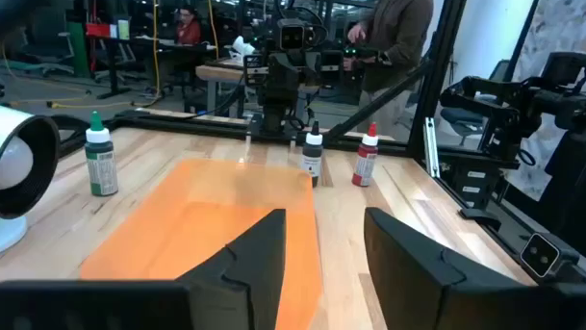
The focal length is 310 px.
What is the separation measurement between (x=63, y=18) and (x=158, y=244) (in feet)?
16.729

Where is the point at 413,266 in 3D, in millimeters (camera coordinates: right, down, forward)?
(26, 22, 67)

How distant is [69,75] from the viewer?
439.9 cm

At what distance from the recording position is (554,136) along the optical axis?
215.8 cm

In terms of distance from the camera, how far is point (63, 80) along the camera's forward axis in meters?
4.250

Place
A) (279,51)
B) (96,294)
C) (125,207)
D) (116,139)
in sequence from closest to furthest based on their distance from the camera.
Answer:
(96,294), (125,207), (279,51), (116,139)

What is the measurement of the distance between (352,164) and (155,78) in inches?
152.13

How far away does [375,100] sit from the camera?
76.5 cm

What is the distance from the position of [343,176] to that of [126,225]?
433mm

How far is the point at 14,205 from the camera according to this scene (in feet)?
1.078

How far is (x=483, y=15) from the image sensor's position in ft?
10.645

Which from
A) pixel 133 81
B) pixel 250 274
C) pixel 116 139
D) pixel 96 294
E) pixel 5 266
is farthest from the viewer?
pixel 133 81

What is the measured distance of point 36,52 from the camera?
13.922 feet

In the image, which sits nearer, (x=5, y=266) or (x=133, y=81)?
(x=5, y=266)

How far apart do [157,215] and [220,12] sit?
3889 mm

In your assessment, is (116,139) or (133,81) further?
(133,81)

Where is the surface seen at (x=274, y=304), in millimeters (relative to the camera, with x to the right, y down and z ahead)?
(-5, 38, 85)

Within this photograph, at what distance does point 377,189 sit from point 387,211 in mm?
85

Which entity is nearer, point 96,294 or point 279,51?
point 96,294

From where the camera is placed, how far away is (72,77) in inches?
173.01

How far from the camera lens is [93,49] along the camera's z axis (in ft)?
14.071

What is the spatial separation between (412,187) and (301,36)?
1.213 feet

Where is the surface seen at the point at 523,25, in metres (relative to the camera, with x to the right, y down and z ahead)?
(1.965, -1.187, 2.597)
